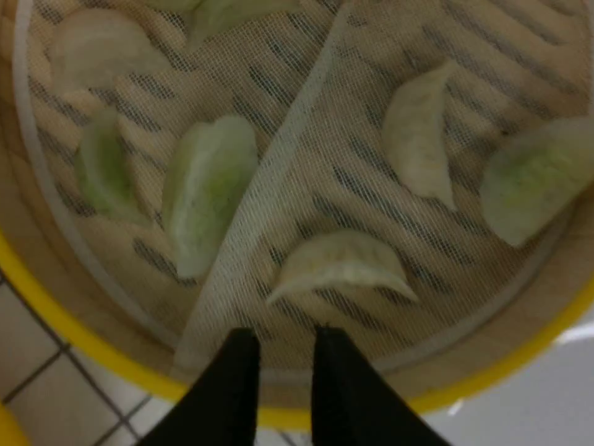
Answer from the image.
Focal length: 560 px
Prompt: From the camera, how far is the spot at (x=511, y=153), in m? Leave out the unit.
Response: 0.22

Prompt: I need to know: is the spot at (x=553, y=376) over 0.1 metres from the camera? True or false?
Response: true

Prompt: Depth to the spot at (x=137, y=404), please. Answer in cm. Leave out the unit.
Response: 24

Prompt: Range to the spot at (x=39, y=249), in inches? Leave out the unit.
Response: 7

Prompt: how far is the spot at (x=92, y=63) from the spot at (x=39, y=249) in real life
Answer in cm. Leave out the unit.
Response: 7

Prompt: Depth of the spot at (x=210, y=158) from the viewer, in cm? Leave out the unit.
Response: 21

